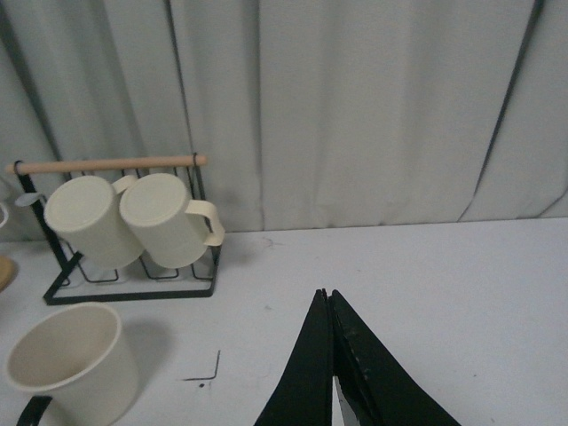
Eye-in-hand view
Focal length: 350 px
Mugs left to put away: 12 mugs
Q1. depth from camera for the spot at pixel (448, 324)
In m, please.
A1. 0.43 m

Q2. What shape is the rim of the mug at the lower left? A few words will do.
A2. Round, like a circle

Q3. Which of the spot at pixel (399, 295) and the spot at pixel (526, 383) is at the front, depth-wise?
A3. The spot at pixel (526, 383)

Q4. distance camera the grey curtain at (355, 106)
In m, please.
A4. 0.47 m

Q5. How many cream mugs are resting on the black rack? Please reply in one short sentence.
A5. There are two cream mugs on the rack.

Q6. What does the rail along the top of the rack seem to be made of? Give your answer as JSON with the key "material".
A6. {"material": "wood"}

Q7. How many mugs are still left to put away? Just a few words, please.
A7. 12 mugs

